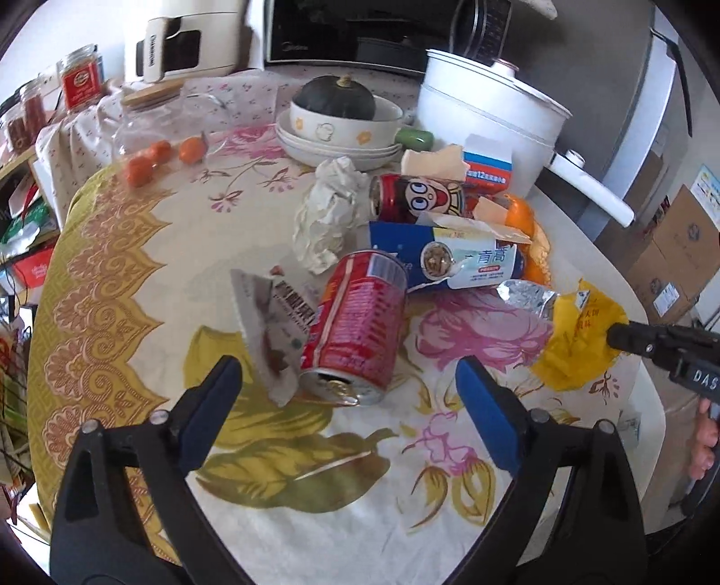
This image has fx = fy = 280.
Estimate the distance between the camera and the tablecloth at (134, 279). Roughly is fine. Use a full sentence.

The tablecloth at (134, 279) is at a depth of 7 inches.

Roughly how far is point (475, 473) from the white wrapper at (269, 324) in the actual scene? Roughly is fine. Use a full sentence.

The actual distance between point (475, 473) and the white wrapper at (269, 324) is close to 6 inches.

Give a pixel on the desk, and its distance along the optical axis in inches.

(149, 251), 8 inches

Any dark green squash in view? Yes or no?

yes

